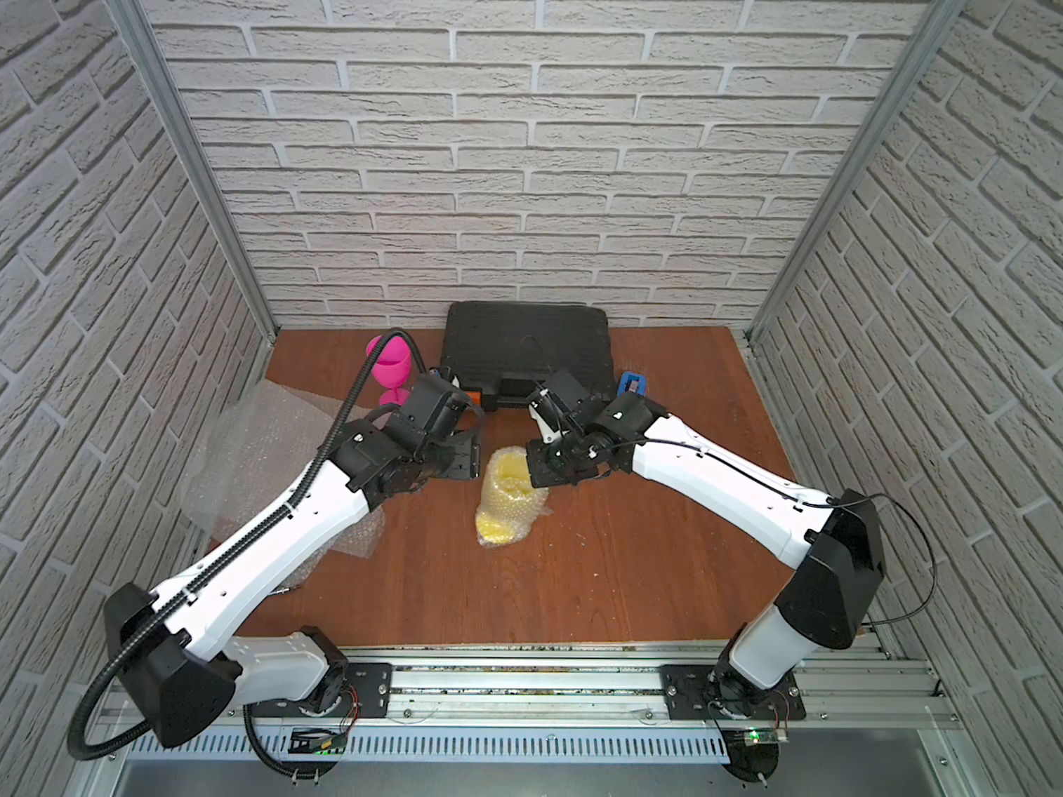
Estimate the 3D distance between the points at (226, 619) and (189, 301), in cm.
70.8
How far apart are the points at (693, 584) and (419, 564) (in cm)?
46.9
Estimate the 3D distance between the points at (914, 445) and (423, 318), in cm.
97.3
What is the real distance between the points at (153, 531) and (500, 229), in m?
0.840
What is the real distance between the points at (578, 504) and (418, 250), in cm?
62.4
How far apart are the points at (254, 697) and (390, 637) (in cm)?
29.3
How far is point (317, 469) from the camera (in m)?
0.472
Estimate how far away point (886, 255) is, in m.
0.866
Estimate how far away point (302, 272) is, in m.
1.145
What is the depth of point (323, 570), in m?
0.868
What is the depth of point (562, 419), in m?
0.635
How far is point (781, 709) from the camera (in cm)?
73.9
